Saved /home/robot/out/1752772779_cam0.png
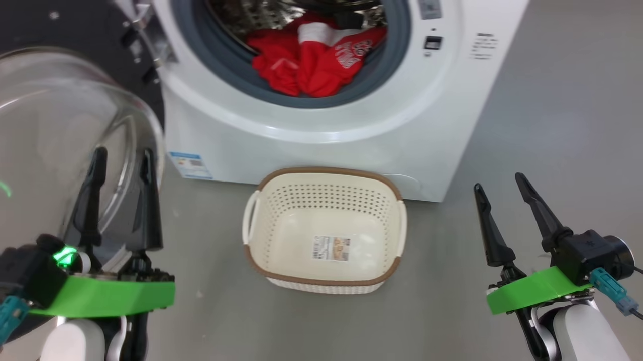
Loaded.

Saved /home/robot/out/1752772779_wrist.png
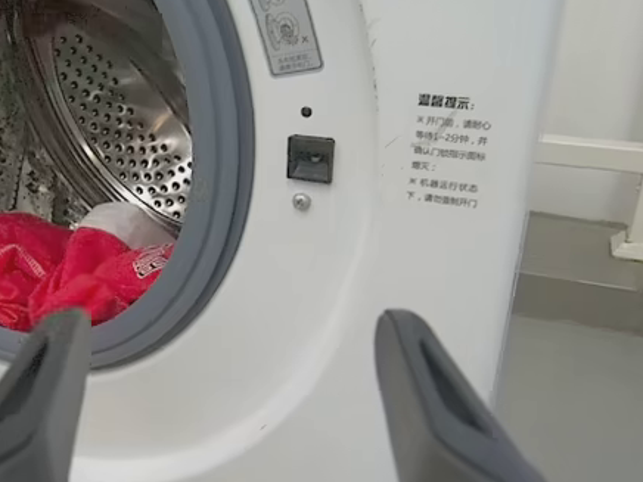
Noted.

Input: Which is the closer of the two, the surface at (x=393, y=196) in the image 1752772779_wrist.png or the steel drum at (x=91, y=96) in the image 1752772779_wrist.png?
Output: the surface at (x=393, y=196) in the image 1752772779_wrist.png
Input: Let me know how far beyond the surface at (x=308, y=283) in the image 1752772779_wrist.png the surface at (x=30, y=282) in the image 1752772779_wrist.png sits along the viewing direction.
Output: around 10.8 cm
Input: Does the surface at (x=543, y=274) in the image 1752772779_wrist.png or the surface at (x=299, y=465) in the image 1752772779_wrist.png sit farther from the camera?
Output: the surface at (x=543, y=274) in the image 1752772779_wrist.png
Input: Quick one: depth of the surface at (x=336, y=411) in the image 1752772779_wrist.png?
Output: around 36.6 cm
